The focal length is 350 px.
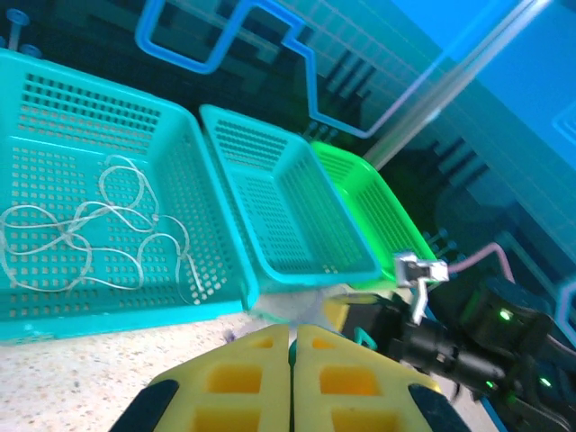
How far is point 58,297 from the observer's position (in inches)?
14.23

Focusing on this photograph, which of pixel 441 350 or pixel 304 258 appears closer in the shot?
pixel 441 350

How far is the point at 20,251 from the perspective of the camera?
0.36m

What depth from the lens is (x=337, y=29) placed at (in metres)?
0.62

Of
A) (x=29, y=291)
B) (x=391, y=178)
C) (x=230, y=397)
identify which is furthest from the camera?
(x=391, y=178)

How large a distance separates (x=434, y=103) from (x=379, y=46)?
256 mm

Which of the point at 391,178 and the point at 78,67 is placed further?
the point at 391,178

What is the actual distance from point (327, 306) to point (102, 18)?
475mm

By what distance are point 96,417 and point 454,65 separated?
3.054 feet

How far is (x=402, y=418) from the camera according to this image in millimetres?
54

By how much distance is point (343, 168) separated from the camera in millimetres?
907

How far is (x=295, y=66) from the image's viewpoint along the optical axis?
2.117ft

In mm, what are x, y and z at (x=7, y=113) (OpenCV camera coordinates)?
(-345, -125, 427)

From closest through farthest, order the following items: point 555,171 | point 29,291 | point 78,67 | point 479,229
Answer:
point 29,291 < point 78,67 < point 555,171 < point 479,229

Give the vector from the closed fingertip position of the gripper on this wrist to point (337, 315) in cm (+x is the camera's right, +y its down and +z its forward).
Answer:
(5.7, 8.3, 31.6)

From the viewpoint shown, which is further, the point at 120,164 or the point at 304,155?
the point at 304,155

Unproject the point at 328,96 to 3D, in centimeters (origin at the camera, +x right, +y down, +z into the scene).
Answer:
(8.5, -25.1, 74.1)

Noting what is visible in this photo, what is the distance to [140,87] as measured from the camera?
556 millimetres

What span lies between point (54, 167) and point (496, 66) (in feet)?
2.90

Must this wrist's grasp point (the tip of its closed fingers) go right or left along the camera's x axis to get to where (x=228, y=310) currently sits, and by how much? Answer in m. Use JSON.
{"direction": "left", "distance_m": 0.062}

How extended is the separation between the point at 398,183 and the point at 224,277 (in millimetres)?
660

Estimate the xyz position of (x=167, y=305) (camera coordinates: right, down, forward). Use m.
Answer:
(-0.148, 0.111, 0.430)

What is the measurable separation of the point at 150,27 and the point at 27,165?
0.25 metres

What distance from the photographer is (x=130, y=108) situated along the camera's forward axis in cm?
50.4

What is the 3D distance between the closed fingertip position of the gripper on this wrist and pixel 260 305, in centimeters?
44.6

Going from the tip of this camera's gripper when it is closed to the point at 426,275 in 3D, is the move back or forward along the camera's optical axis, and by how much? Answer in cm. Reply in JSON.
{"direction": "forward", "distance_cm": 28.7}

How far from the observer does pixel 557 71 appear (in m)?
0.70
